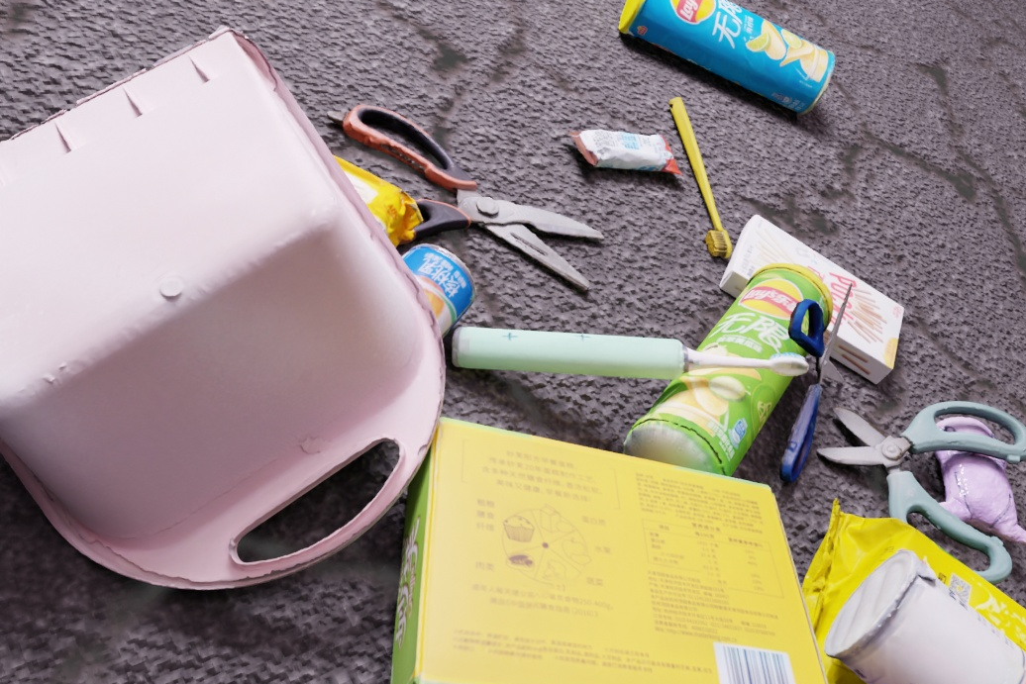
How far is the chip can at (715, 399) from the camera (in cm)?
63.2
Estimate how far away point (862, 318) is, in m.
0.75
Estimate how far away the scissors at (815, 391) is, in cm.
65.5
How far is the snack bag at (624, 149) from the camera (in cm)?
76.7
